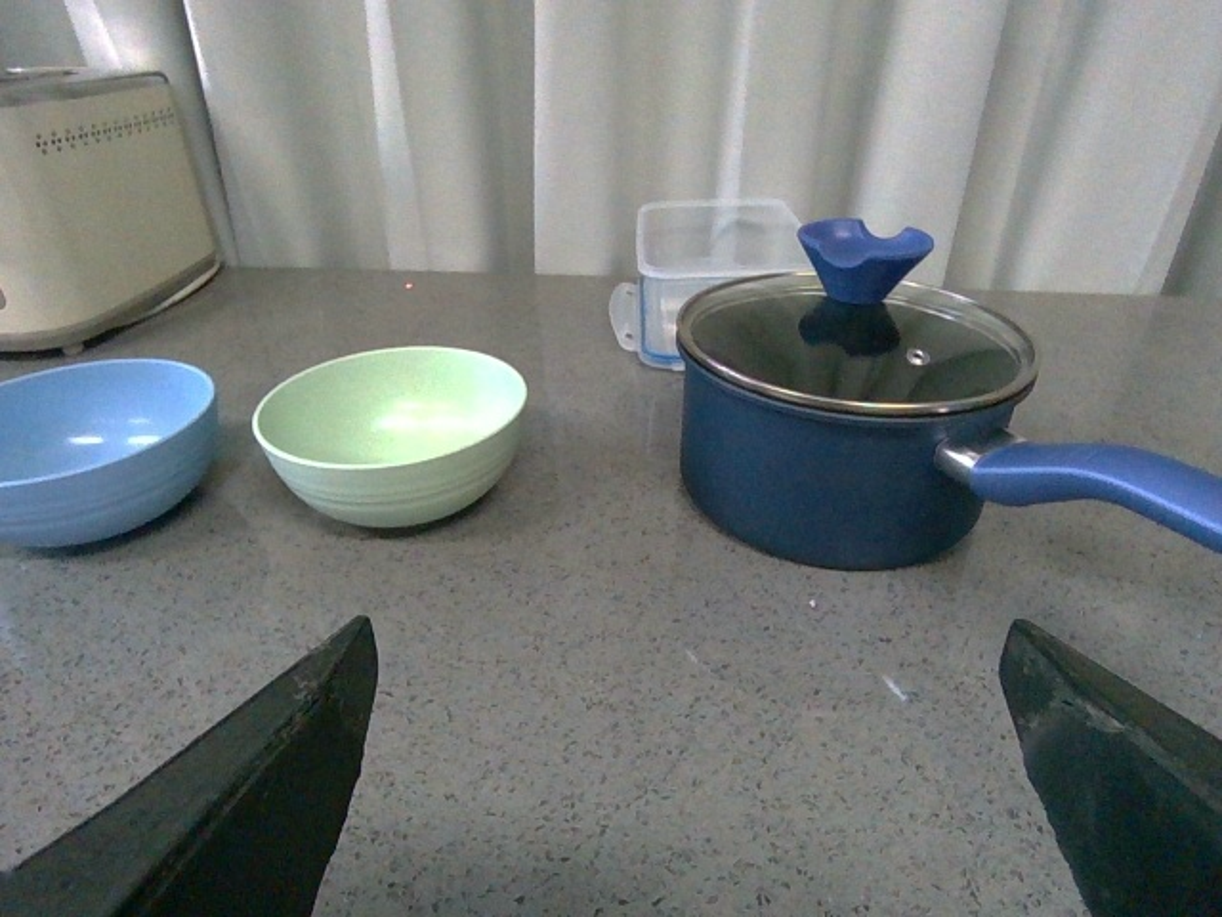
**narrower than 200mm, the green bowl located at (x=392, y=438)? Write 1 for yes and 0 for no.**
1

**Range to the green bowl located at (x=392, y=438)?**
427mm

